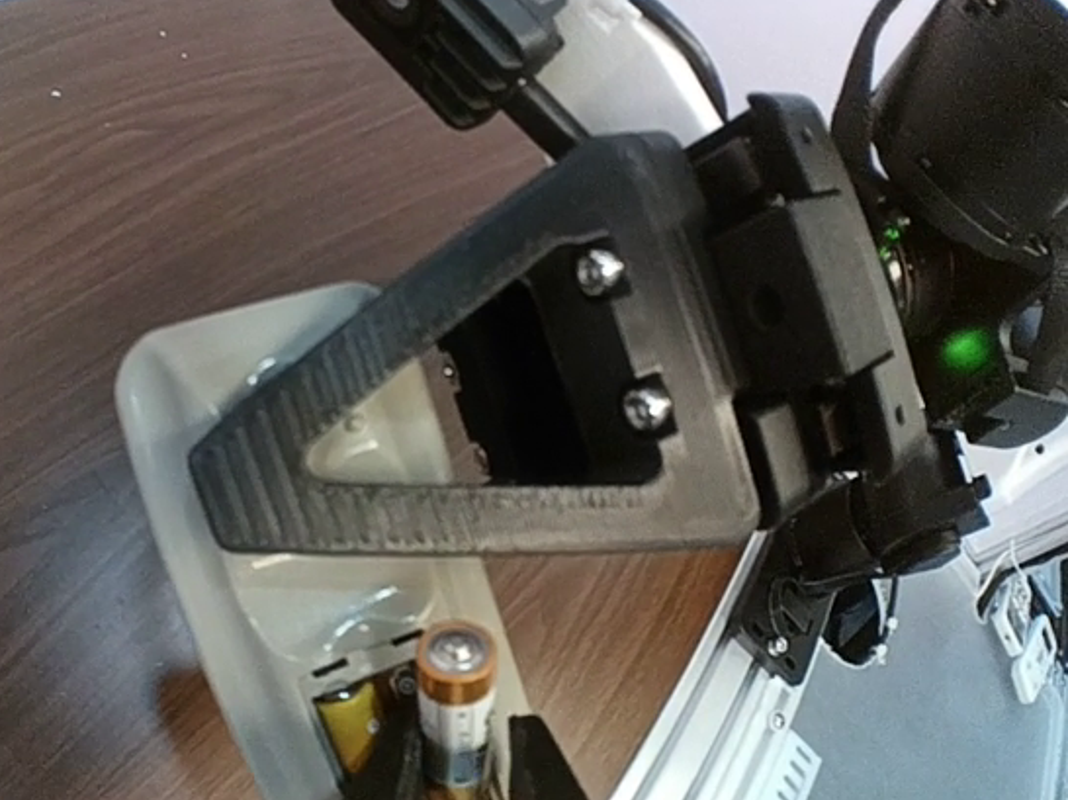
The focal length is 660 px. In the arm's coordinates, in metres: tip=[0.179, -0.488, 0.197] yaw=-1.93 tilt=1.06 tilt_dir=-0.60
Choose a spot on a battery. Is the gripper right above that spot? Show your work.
Battery: at (452, 677)
Spot straight below the gripper: (466, 741)
Error right in the picture ≈ -0.010 m
Error up in the picture ≈ 0.007 m
Picture right, in the arm's axes = (cos(yaw), sin(yaw)) = (cos(-1.93), sin(-1.93)) = (-0.352, -0.936)
Picture up, in the arm's axes = (-sin(yaw), cos(yaw)) = (0.936, -0.352)
Move = error right · picture right + error up · picture up = -0.010 · (-0.352, -0.936) + 0.007 · (0.936, -0.352) = (0.010, 0.007) m
Target = tip + move = (0.179, -0.488) + (0.010, 0.007) = (0.189, -0.481) m
Distance to move = √(0.010² + 0.007²) = 0.012 m
Lined up (within 0.02 m)? 0.012 < 0.02, so yes
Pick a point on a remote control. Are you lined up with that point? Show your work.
Remote control: at (190, 401)
Spot straight below the gripper: (466, 741)
Error right in the picture ≈ -0.049 m
Error up in the picture ≈ 0.042 m
Picture right, in the arm's axes = (cos(yaw), sin(yaw)) = (cos(-1.93), sin(-1.93)) = (-0.352, -0.936)
Picture up, in the arm's axes = (-sin(yaw), cos(yaw)) = (0.936, -0.352)
Move = error right · picture right + error up · picture up = -0.049 · (-0.352, -0.936) + 0.042 · (0.936, -0.352) = (0.057, 0.031) m
Target = tip + move = (0.179, -0.488) + (0.057, 0.031) = (0.236, -0.457) m
Distance to move = √(0.057² + 0.031²) = 0.065 m
Lined up (within 0.02 m)? 0.065 ≥ 0.02, so no
